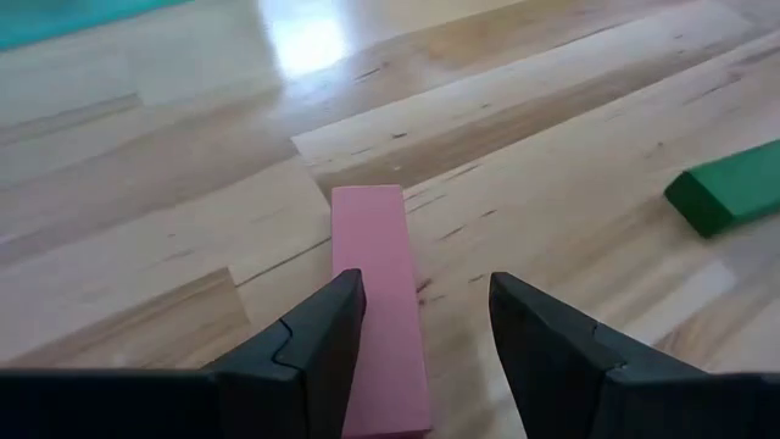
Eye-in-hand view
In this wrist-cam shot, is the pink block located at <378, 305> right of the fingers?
No.
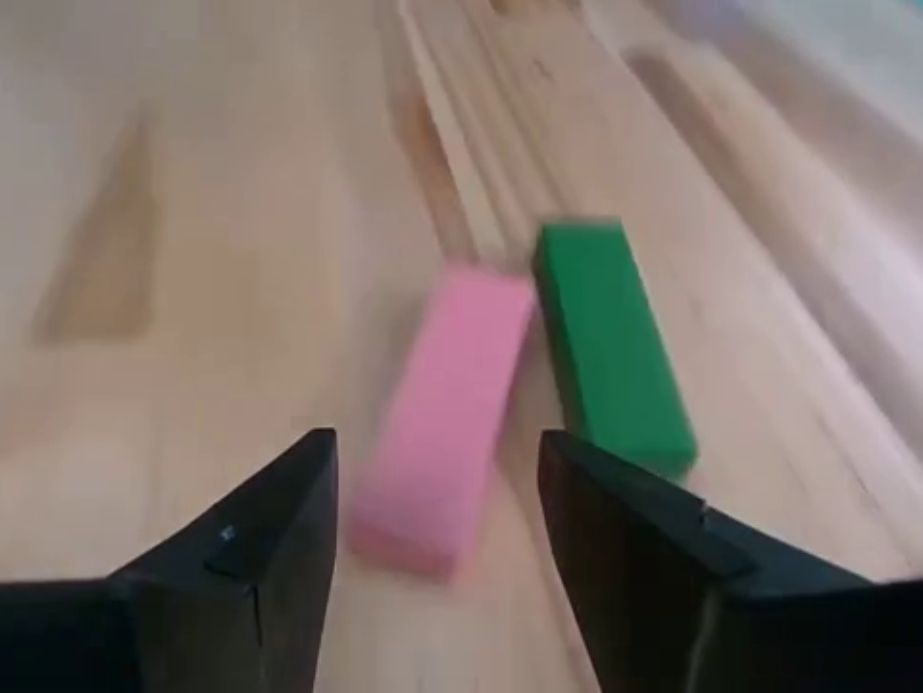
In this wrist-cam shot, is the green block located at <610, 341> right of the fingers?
Yes.
